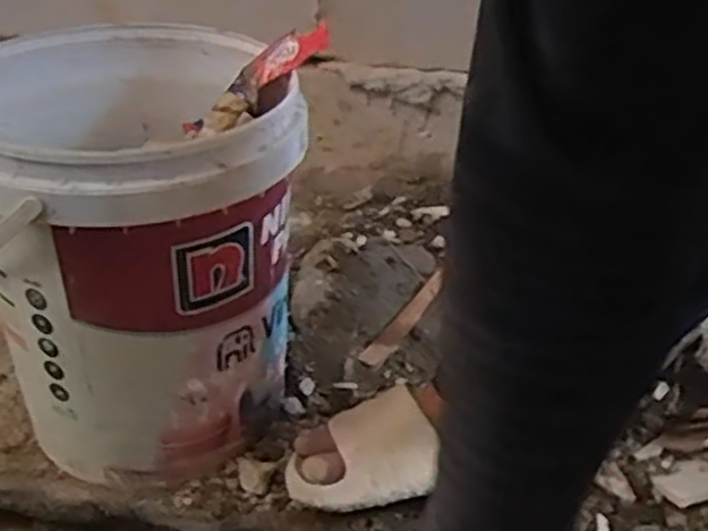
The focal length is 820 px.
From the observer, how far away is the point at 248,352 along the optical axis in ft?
2.456

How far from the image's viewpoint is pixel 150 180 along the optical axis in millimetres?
584

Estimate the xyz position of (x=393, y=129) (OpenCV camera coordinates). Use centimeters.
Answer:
(5.4, -18.7, 113.7)

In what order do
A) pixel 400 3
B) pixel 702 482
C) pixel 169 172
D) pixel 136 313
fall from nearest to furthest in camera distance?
pixel 169 172
pixel 136 313
pixel 702 482
pixel 400 3

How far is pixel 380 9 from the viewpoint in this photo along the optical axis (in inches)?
41.15

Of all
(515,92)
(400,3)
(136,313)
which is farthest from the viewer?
(400,3)

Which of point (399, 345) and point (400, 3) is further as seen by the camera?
point (400, 3)

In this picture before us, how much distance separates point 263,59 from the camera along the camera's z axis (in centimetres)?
74.8

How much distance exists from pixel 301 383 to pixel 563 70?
0.623m

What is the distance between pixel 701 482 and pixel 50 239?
0.602m

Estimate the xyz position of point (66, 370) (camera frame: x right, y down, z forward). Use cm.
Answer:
(-24.8, 9.1, 70.3)

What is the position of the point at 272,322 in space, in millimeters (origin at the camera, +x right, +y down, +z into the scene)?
(-76, 53, 767)

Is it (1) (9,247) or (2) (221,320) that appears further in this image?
(2) (221,320)

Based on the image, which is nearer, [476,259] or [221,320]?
[476,259]

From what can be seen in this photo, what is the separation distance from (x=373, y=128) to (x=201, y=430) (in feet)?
1.770

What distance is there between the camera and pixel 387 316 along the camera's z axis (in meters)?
0.973

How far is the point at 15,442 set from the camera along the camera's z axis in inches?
32.26

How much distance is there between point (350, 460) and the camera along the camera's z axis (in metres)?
0.742

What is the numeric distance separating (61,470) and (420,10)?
0.689m

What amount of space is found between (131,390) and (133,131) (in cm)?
27.6

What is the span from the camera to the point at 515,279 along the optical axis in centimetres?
31.5

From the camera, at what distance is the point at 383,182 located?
1.174 metres

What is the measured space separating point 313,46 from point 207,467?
1.315 ft
